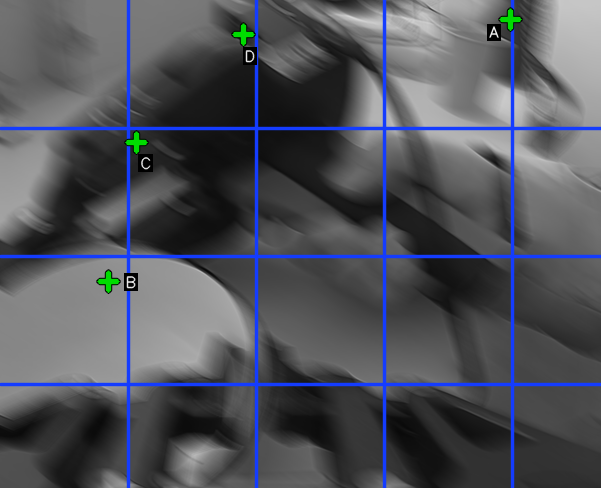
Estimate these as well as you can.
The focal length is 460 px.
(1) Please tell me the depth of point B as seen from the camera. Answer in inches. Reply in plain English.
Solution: The range from the camera to point B is 6.5 inches.
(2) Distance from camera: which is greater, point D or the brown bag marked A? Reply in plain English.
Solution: Checking point D against the brown bag marked A, the farther from the camera turns out to be the brown bag marked A.
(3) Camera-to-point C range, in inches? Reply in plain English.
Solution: The range from the camera to point C is 6.2 inches.
